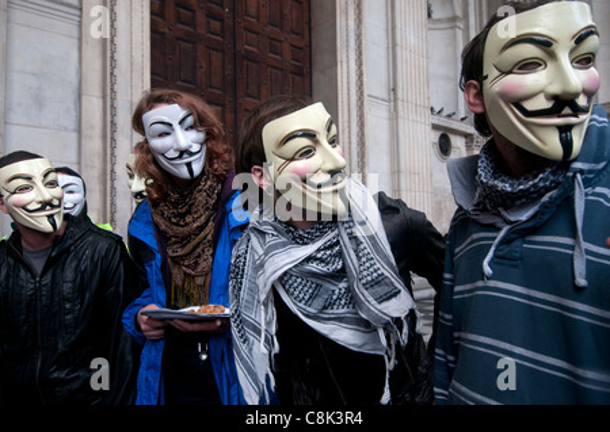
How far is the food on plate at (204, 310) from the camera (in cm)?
195.0
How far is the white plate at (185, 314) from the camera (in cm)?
186.7
